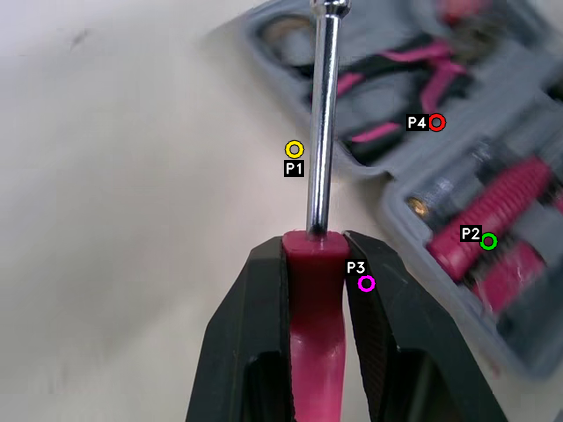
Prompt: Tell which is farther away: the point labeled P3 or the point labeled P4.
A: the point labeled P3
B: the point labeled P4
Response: B: the point labeled P4

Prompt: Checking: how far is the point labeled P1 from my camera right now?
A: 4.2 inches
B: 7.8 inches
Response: B: 7.8 inches

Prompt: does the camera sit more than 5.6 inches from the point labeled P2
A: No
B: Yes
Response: B: Yes

